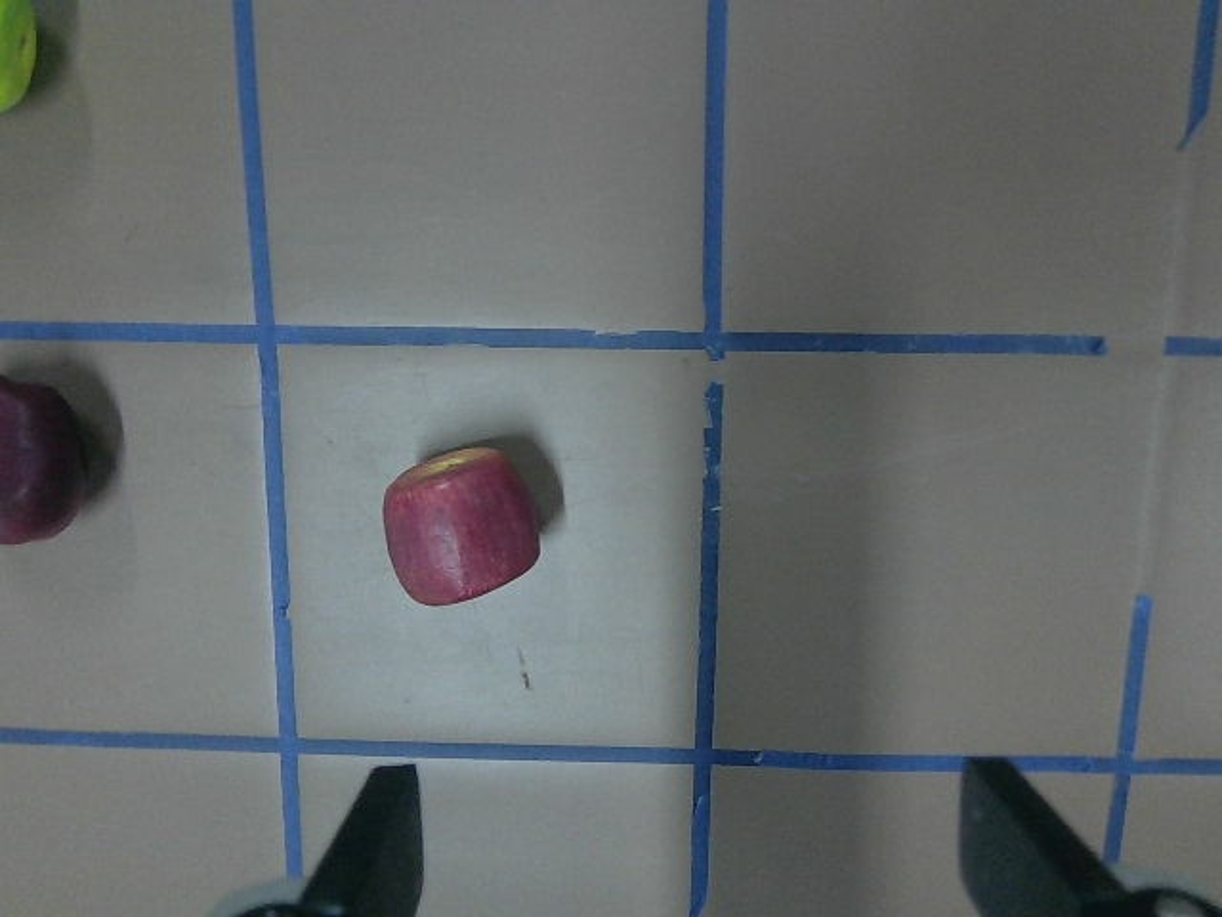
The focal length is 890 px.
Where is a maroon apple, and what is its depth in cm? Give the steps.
Position in the image: (41, 434)
Edge pixels: (42, 386), (42, 537)
Size in pixels = 537 - 386 = 151 px
Actual size ≈ 7.8 cm
Depth = focal length × actual size / size in pixels = 890 × 7.8 / 151 = 46.0 cm
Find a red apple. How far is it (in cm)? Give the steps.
Position in the image: (461, 520)
Edge pixels: (391, 548), (532, 501)
Size in pixels = √((532 - 391)² + (548 - 501)²) = 149 px
Actual size ≈ 7.4 cm
Depth = focal length × actual size / size in pixels = 890 × 7.4 / 149 = 44.2 cm
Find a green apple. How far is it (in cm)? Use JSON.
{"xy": [20, 37], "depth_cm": 42.2}
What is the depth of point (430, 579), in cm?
44.2
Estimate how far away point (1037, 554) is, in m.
0.49
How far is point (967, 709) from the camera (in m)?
0.50
